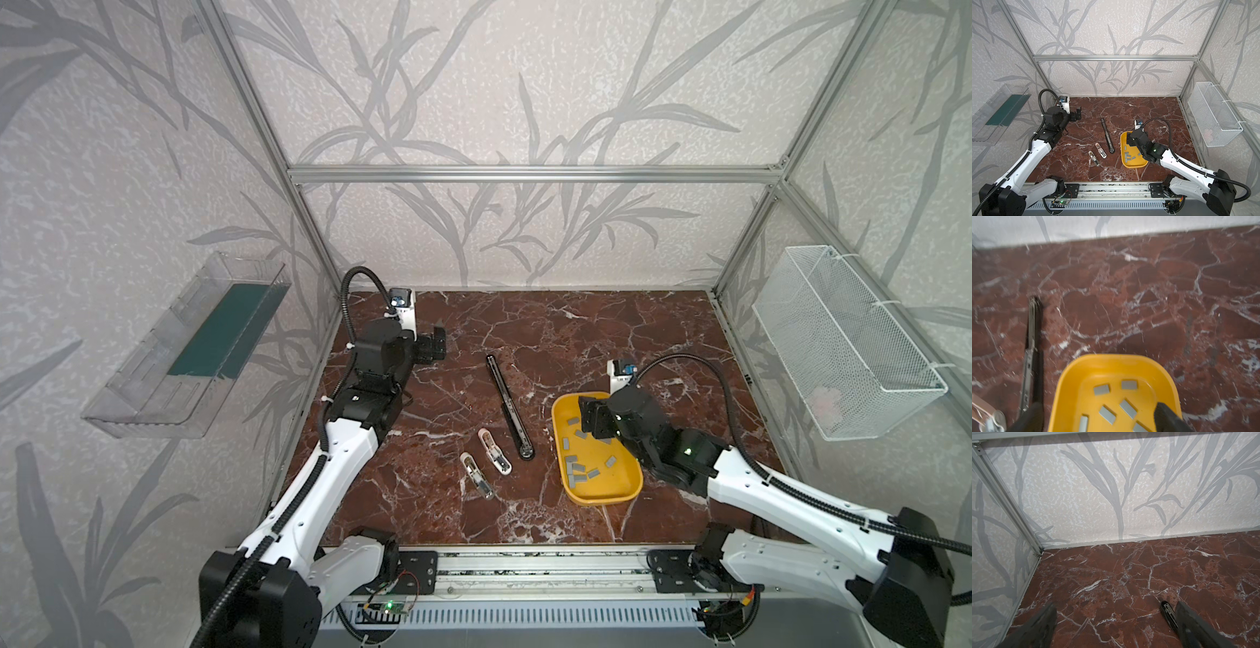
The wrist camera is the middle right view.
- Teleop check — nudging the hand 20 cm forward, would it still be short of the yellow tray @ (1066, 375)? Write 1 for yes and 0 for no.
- 0
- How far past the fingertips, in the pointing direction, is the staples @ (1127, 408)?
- 9 cm
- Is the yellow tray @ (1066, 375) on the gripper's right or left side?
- left
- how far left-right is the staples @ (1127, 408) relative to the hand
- right 5 cm
